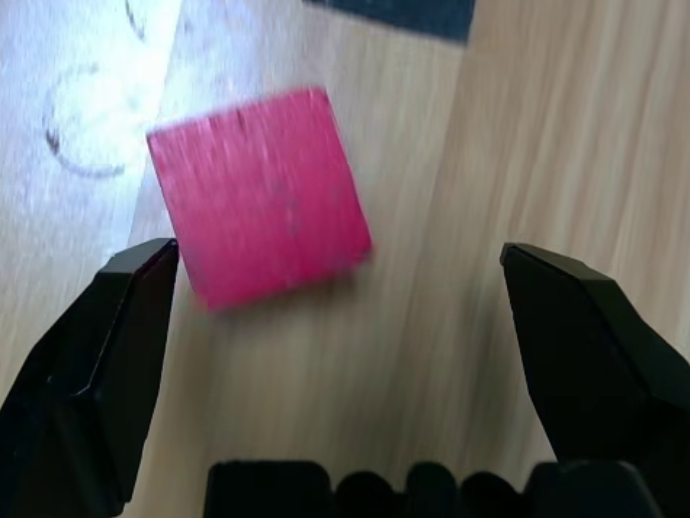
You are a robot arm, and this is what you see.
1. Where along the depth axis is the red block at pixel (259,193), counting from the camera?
11.9 cm
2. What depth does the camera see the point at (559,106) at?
16.5 cm
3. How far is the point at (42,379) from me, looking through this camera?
7.7 cm
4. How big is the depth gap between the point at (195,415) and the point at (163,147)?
3.9 cm
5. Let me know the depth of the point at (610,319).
9.4 cm
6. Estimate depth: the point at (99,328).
8.7 cm
